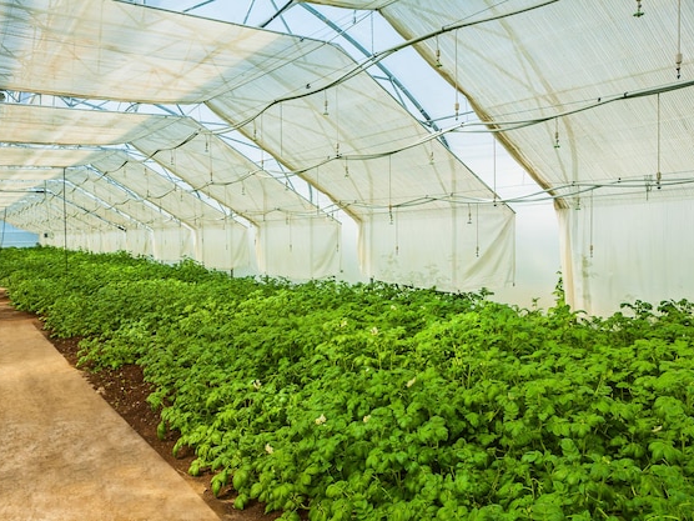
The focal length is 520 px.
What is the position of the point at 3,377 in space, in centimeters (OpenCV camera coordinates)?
(-515, 176, 786)

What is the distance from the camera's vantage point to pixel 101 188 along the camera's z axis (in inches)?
997

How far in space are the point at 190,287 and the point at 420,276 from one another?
17.7 feet

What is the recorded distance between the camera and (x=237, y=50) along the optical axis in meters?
8.33

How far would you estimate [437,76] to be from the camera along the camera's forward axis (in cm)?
923

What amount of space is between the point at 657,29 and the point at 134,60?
24.2 feet

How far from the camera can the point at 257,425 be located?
508 cm

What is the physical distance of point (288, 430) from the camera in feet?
14.6

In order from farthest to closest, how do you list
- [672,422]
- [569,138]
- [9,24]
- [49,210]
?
[49,210] > [569,138] > [9,24] > [672,422]

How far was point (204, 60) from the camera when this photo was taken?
8.67m

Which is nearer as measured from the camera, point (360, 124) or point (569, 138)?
point (569, 138)

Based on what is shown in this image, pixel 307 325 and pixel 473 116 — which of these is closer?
pixel 307 325

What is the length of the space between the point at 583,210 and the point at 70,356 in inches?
368

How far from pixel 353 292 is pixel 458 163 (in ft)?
10.9

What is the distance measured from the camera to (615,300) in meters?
8.63

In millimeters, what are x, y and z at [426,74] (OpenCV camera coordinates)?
(1421, -3332, 9301)

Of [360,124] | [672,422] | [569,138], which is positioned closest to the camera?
[672,422]

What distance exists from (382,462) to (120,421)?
12.5ft

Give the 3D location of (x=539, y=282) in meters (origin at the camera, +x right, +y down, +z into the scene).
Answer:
(3.84, 0.45, 10.31)

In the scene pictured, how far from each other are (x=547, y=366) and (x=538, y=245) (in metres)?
6.09

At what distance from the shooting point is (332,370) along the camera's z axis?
5468 mm

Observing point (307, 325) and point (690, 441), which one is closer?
point (690, 441)

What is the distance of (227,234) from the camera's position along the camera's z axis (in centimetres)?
2073
